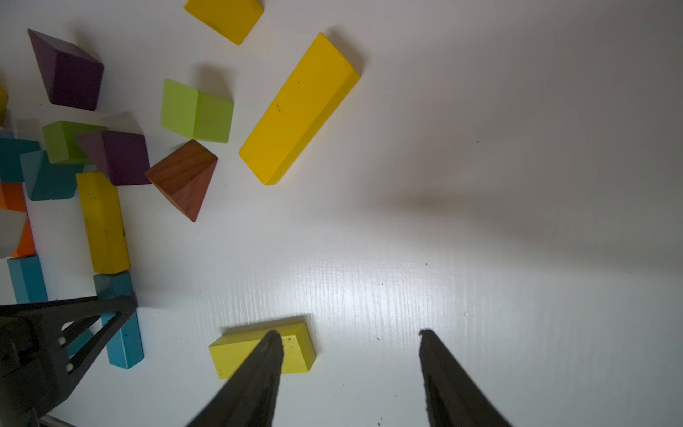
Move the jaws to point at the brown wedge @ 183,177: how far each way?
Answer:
Left: 0.122 m; up: 0.029 m.
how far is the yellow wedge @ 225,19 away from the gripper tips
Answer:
0.187 m.
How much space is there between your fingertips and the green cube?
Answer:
0.158 m.
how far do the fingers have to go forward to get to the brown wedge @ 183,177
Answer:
0.103 m.
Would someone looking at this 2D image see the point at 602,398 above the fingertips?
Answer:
No.
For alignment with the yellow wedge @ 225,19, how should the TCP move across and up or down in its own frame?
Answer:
Left: 0.078 m; up: 0.120 m.
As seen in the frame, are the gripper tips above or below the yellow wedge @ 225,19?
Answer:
Below.
